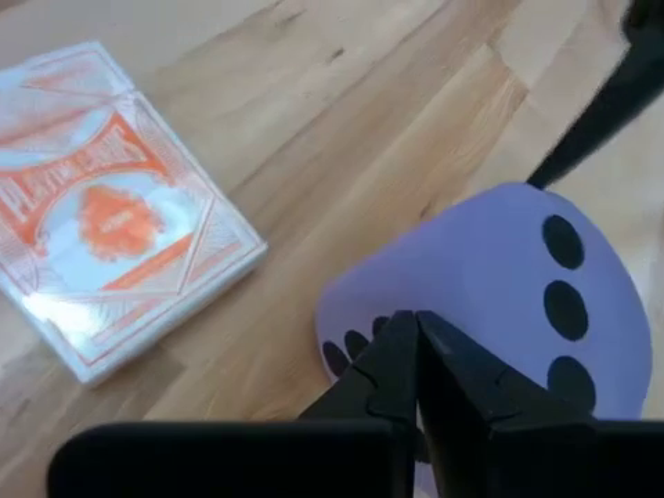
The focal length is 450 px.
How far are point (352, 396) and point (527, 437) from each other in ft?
0.087

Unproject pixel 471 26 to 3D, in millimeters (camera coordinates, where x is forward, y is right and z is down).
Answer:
(280, 89, -143)

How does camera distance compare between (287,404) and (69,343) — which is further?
(287,404)

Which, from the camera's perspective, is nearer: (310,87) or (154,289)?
(154,289)

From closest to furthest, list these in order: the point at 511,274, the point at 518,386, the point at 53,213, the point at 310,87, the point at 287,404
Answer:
the point at 518,386
the point at 511,274
the point at 53,213
the point at 287,404
the point at 310,87

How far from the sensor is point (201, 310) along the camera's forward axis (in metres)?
0.158

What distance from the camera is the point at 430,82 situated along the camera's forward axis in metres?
0.246

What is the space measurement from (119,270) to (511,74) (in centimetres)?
25.9

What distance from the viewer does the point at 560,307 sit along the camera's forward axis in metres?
0.116

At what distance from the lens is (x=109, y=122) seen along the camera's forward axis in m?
0.149

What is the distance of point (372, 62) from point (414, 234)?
14.3 centimetres

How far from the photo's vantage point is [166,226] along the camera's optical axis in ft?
0.474

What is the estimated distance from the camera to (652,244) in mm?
281

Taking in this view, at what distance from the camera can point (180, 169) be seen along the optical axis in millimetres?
153

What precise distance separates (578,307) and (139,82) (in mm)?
174

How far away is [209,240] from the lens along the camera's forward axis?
0.148m

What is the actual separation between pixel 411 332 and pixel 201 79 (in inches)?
5.86

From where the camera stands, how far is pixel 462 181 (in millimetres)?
229

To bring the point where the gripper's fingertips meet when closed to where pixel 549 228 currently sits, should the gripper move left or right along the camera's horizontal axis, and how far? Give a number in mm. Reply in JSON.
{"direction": "right", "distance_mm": 42}

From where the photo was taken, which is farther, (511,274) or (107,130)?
(107,130)

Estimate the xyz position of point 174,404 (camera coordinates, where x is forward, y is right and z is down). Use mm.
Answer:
(146, -49, 49)

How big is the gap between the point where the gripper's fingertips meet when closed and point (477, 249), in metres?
0.026

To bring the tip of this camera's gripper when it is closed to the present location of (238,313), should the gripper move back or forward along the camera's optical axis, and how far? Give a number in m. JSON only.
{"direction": "forward", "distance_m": 0.055}

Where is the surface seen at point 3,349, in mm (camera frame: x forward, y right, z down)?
(135, -92, 28)

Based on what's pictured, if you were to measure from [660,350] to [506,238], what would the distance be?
208mm

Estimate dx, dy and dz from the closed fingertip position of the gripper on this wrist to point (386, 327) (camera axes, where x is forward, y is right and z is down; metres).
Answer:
(-0.013, -0.010, -0.004)

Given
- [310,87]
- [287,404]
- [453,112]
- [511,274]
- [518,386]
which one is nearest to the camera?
[518,386]
